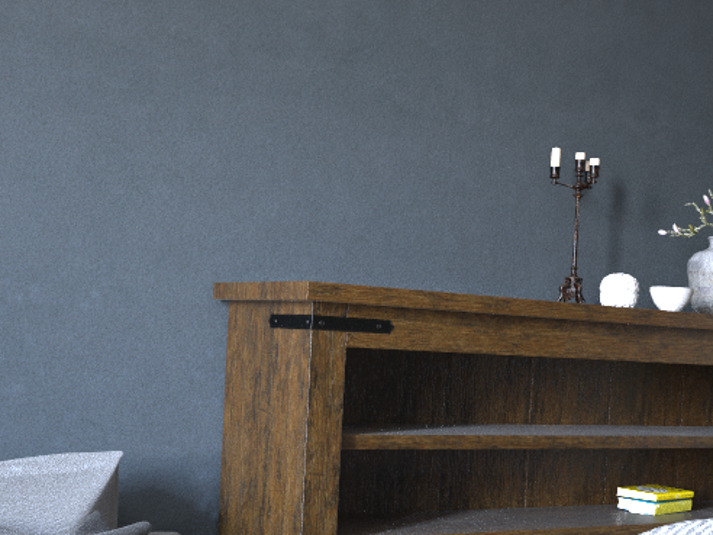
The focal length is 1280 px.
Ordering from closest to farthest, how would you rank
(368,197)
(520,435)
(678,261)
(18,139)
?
(18,139), (520,435), (368,197), (678,261)

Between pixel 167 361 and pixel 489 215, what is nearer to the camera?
pixel 167 361

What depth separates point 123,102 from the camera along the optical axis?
2.98 metres

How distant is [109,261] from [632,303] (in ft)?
4.56

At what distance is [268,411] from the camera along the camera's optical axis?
2867 millimetres

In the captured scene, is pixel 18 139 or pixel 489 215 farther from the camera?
pixel 489 215

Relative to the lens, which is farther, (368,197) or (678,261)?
(678,261)

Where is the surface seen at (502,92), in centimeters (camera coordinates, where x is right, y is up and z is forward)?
(40, 47, 354)

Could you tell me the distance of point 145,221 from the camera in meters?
2.99

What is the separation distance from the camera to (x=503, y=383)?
347 cm

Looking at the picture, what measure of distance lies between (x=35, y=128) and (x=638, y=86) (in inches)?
70.9

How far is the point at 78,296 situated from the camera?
2906mm

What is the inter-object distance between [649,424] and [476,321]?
106 cm

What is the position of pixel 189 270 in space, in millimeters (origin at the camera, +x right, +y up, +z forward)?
(-389, -9, 3045)

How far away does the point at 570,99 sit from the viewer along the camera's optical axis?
366cm

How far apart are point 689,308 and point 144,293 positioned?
177cm

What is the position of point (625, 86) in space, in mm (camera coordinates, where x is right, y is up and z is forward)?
(786, 527, 3776)

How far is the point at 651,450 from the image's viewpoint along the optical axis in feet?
12.3

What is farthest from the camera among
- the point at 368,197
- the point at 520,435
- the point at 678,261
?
the point at 678,261

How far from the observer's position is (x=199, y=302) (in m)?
3.06

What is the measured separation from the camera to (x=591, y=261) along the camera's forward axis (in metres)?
3.70

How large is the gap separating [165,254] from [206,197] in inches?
6.7

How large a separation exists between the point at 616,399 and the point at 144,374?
144cm
